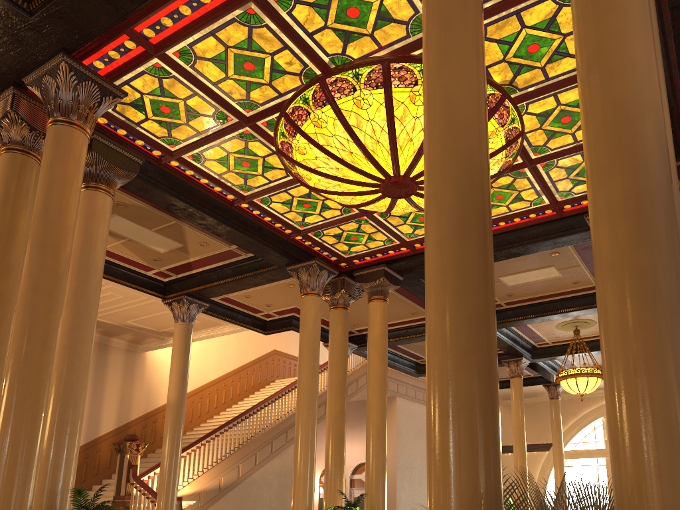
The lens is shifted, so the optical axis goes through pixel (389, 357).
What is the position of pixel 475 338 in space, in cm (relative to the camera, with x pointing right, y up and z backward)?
(42, 9, -269)

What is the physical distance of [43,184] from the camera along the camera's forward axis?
515 cm

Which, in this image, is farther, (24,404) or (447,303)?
(24,404)

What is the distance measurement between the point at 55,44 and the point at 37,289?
2207mm

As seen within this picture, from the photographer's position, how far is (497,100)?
6.08 m

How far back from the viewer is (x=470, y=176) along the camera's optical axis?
9.48ft

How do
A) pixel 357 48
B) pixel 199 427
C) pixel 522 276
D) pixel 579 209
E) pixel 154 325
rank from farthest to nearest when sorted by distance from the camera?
pixel 199 427
pixel 154 325
pixel 522 276
pixel 579 209
pixel 357 48

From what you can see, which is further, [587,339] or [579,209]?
[587,339]

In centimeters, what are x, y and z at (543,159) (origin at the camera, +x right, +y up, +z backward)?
(197, 252, -732)

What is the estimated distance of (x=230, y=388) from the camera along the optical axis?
1911 centimetres

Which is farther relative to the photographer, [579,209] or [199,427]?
[199,427]

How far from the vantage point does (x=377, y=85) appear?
5.75 metres

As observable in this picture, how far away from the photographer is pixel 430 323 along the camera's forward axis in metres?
2.79

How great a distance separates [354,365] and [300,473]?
999 centimetres

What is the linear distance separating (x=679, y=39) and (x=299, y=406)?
6.74 metres

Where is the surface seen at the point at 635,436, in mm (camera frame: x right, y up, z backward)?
(957, -300, -2196)

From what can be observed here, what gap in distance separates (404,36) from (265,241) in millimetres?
4401

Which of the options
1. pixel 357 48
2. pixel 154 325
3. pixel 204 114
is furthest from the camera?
pixel 154 325

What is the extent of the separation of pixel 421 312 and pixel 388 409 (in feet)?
27.3

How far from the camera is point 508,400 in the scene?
2534 cm

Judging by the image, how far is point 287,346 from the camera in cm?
2191

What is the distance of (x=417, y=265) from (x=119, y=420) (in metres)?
9.94

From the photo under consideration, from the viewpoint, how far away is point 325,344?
14574mm
